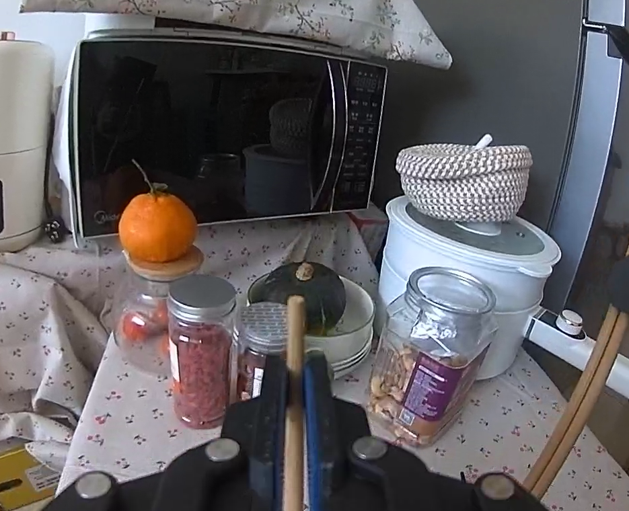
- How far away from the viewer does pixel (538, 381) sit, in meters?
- Its depth is about 0.494 m.
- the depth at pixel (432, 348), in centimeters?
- Looks like 34.8 cm.
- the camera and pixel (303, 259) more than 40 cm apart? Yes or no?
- Yes
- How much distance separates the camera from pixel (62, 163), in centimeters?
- The camera is 44.1 cm from pixel (62, 163).
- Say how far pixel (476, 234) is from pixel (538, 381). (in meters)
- ~0.232 m
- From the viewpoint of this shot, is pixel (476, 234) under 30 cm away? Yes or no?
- No
